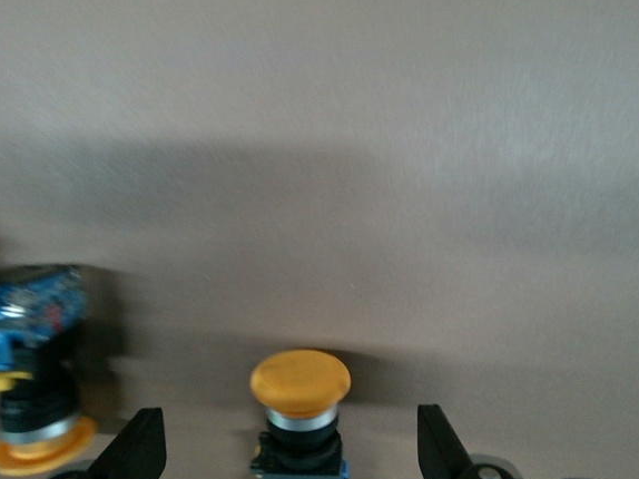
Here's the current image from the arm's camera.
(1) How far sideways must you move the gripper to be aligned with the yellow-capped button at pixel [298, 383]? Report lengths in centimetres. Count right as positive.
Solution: +0.3
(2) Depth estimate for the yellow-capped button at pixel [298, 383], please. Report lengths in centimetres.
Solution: 16.1
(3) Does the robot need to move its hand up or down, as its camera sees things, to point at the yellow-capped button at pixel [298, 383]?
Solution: up
